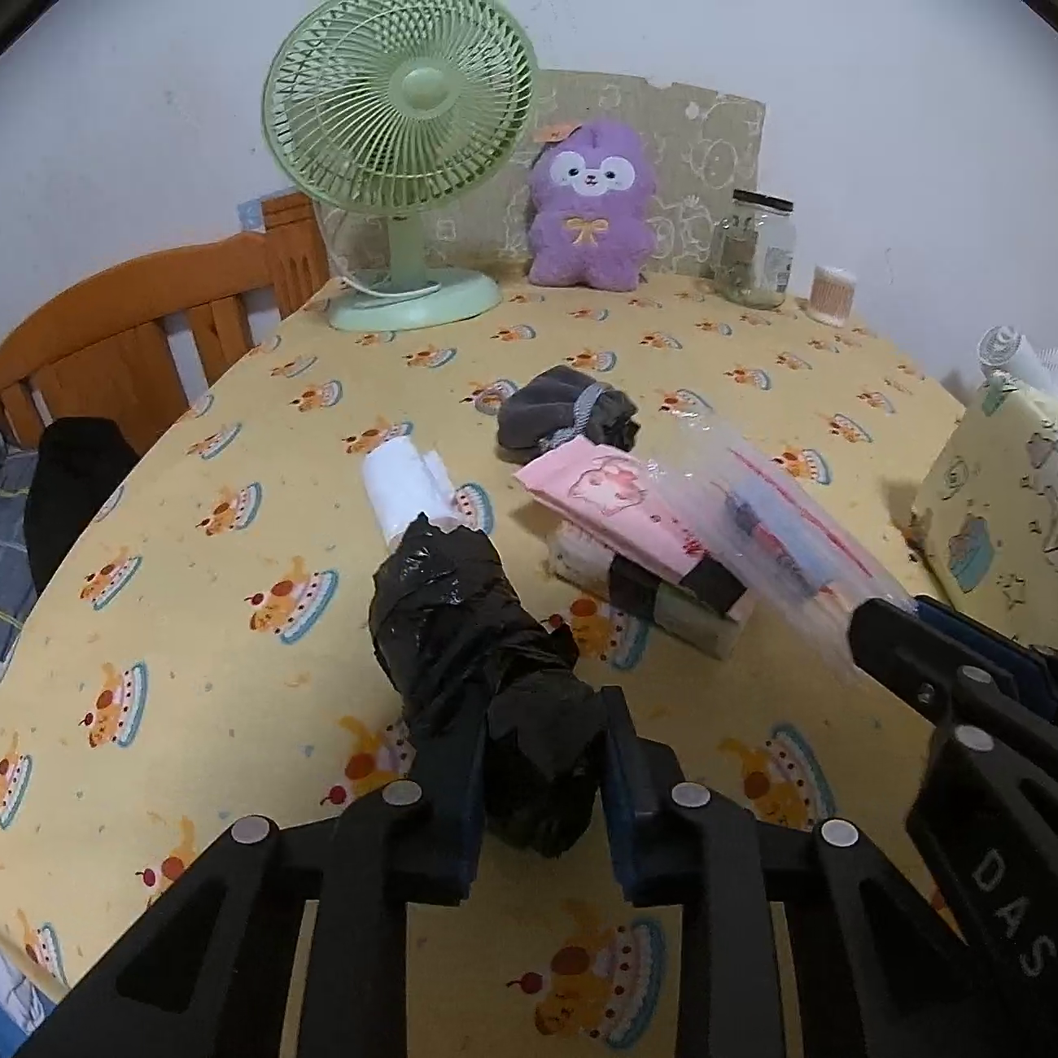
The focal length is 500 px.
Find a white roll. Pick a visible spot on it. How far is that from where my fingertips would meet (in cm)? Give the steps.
Where the fingertips would meet: at (538, 699), depth ≈ 13.1 cm
White roll: at (404, 487), depth ≈ 19.7 cm
Ahead = object depth − fingertip depth = 19.7 − 13.1 = 6.6 cm
Right of the fingertips ≈ -5.4 cm
Down from the fingertips ≈ -6.8 cm
Straight-line distance = √(ahead² + right² + down²) = √(6.6² + (-5.4)² + (-6.8)²) = 10.9 cm
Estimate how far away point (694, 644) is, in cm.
16.5
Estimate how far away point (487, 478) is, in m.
0.229
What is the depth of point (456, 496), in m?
0.220
